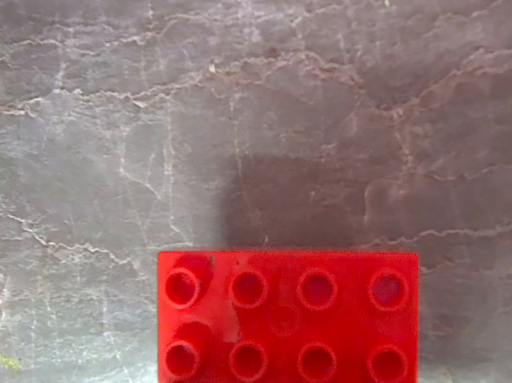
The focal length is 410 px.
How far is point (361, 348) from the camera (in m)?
0.096
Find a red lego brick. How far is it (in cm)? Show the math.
Location: (268, 321)
Edge pixels: (157, 319), (417, 323)
Apparent size = √((417 - 157)² + (323 - 319)²) = 260 px
Actual size ≈ 6.3 cm
Distance = focal length × actual size / apparent size = 410 × 6.3 / 260 = 9.9 cm
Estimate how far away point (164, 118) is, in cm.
13.8
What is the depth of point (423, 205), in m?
0.132
